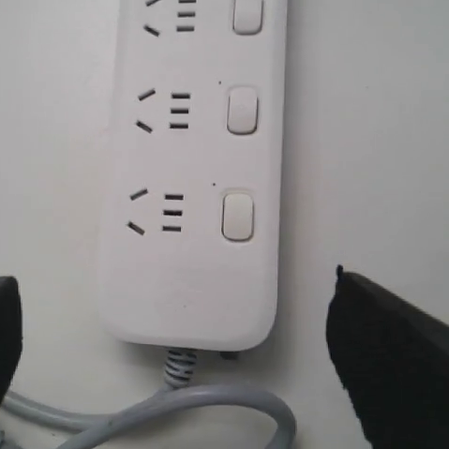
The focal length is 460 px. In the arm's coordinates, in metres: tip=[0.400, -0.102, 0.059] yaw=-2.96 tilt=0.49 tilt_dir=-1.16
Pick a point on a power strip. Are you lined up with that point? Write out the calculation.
Power strip: at (188, 261)
Where the gripper would land: (193, 306)
Offset right in the picture ~ -0.001 m
Offset up in the picture ~ 0.016 m
Picture right, in the arm's axes = (cos(yaw), sin(yaw)) = (cos(-2.96), sin(-2.96)) = (-0.984, -0.181)
Picture up, in the arm's axes = (-sin(yaw), cos(yaw)) = (0.181, -0.984)
Move = offset right * picture right + offset up * picture up = -0.001 * (-0.984, -0.181) + 0.016 * (0.181, -0.984) = (0.004, -0.016) m
New position = tip + move = (0.400, -0.102) + (0.004, -0.016) = (0.404, -0.118) m
Distance to move = sqrt(0.004**2 + (-0.016)**2) = 0.016 m
Lined up (within 0.02 m)? 0.016 < 0.02, so yes
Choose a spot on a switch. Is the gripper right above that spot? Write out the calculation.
Switch: at (239, 207)
Where the gripper would land: (193, 306)
Offset right in the picture ~ 0.018 m
Offset up in the picture ~ 0.036 m
Picture right, in the arm's axes = (cos(yaw), sin(yaw)) = (cos(-2.96), sin(-2.96)) = (-0.984, -0.181)
Picture up, in the arm's axes = (-sin(yaw), cos(yaw)) = (0.181, -0.984)
Move = offset right * picture right + offset up * picture up = 0.018 * (-0.984, -0.181) + 0.036 * (0.181, -0.984) = (-0.011, -0.039) m
New position = tip + move = (0.400, -0.102) + (-0.011, -0.039) = (0.389, -0.141) m
Distance to move = sqrt((-0.011)**2 + (-0.039)**2) = 0.041 m
Lined up (within 0.02 m)? 0.041 >= 0.02, so no
